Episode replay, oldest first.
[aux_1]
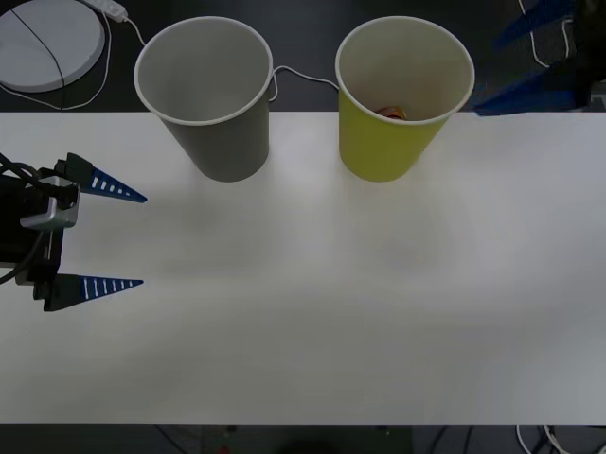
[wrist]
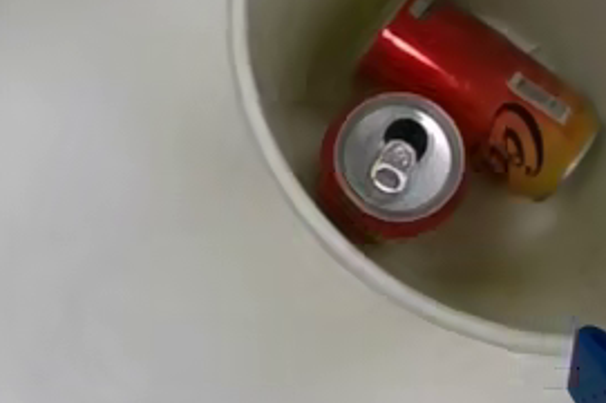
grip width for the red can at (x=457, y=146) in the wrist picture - 6.0 cm.
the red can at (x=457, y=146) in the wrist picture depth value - 36.4 cm.
